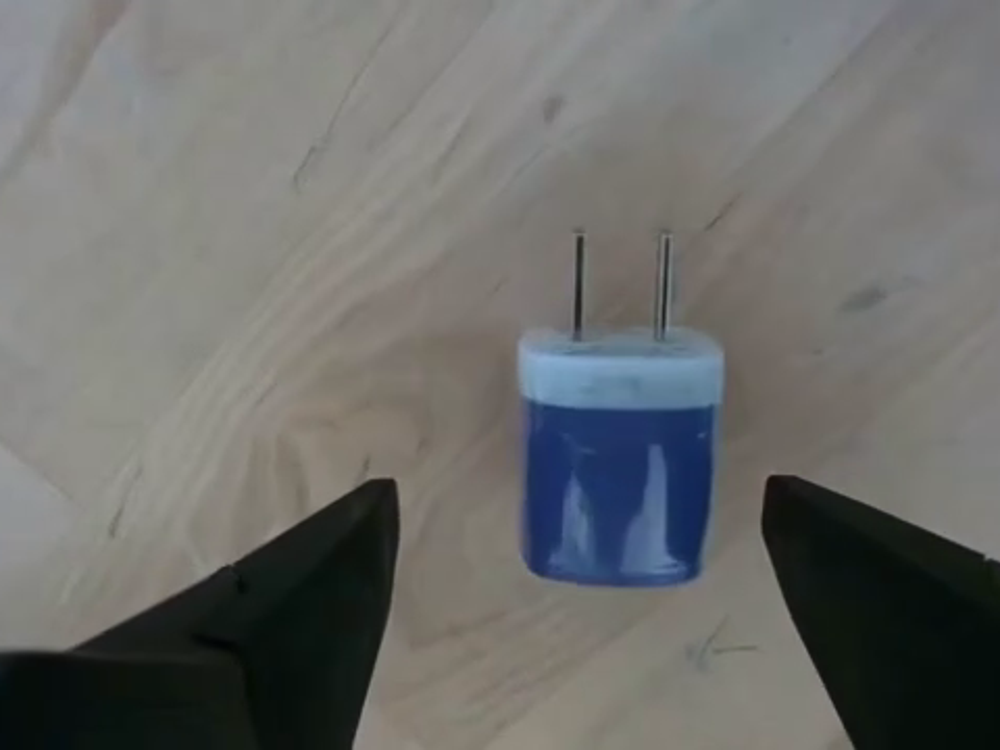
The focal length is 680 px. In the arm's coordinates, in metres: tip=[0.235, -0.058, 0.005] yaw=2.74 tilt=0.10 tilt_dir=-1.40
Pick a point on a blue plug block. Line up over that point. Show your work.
Blue plug block: pixel (615, 478)
Where the gripper would land: (578, 499)
Gap right in the picture ≈ 0.005 m
Gap up in the picture ≈ 0.008 m
Picture right, in the arm's axes = (cos(yaw), sin(yaw)) = (cos(2.74), sin(2.74)) = (-0.920, 0.391)
Picture up, in the arm's axes = (-sin(yaw), cos(yaw)) = (-0.391, -0.920)
Move = gap right × picture right + gap up × picture up = 0.005 × (-0.920, 0.391) + 0.008 × (-0.391, -0.920) = (-0.008, -0.005) m
New position = tip + move = (0.235, -0.058) + (-0.008, -0.005) = (0.227, -0.063) m
Length of the move = √((-0.008)² + (-0.005)²) = 0.009 m
Lined up before moving (within 0.02 m)? 0.009 < 0.02, so yes
